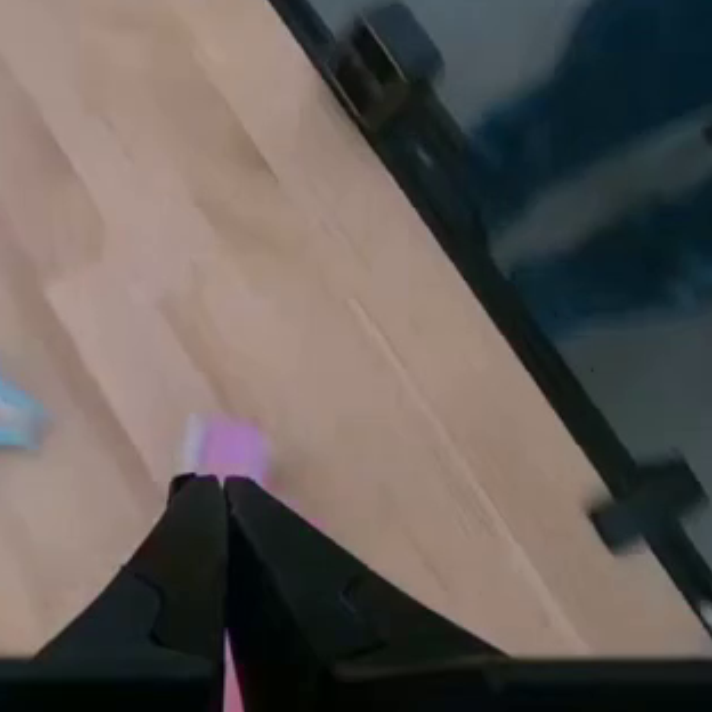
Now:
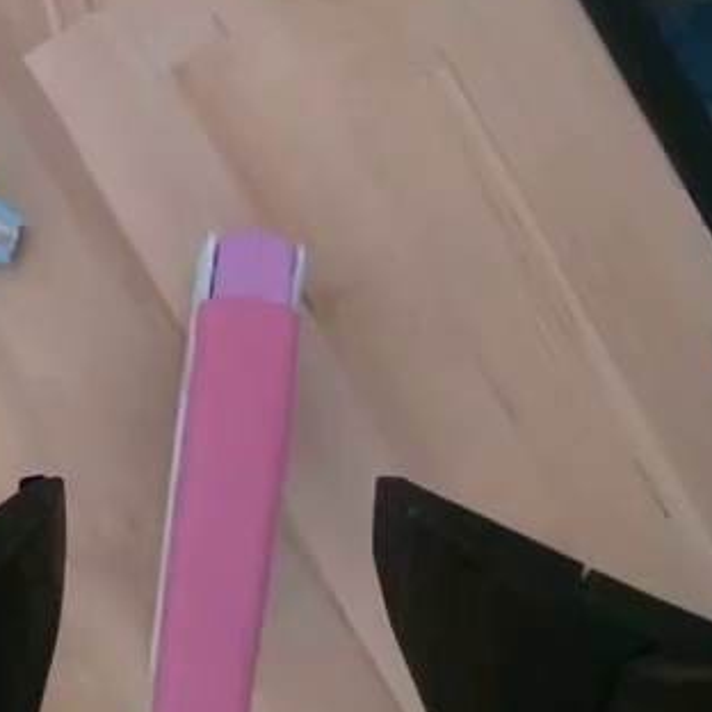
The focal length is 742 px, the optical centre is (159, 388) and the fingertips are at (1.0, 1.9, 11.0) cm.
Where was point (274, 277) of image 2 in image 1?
[250, 461]
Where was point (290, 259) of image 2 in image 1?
[259, 445]
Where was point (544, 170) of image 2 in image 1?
[442, 383]
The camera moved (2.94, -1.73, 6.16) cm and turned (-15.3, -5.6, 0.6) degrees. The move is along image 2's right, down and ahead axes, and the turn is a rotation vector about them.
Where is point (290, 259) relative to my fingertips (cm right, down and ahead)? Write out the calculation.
Match in image 1: (259, 445)
Lens distortion: small
Corrected for the turn = (259, 445) rotated by (15.3, 5.6, -0.6) degrees = (336, 243)
Shift in x = 336 - 290 = 46 px
Pixels from centre = 336 - 159 = 177 px
Depth = (focal length × move right - pixels from centre × move ahead) / shift = (742 × 2.94 - 177 × 6.16) / 46 = (2181.48 - 1090.32) / 46 = 1091.16 / 46 = 23.7 cm
Right of the camera = (x - centre x) × depth / focal length = (290 - 159) × 23.7 / 742 = 4.2 cm
Down from the camera = (y - centre y) × depth / focal length = (259 - 388) × 23.7 / 742 = -4.1 cm
From the fingertips = (right, down, depth) - fingertips = (4.2, -4.1, 23.7) - (1.0, 1.9, 11.0) = (3.2, -6.0, 12.7) cm
Would the fingertips close on that exact spot? no
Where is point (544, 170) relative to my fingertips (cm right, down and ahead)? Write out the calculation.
Match in image 1: (442, 383)
Lens distortion: small
Corrected for the turn = (442, 383) rotated by (15.3, 5.6, -0.6) degrees = (541, 171)
Shift in x = 541 - 544 = -3 px, too small to triangulate
Depth by eye ≈ 28.4 cm
Right of the camera ≈ 14.9 cm
Down from the camera ≈ -8.4 cm
From the fingertips = (right, down, depth) - fingertips = (14.9, -8.4, 28.4) - (1.0, 1.9, 11.0) = (13.9, -10.3, 17.4) cm
Would the fingertips close on that exact spot? no
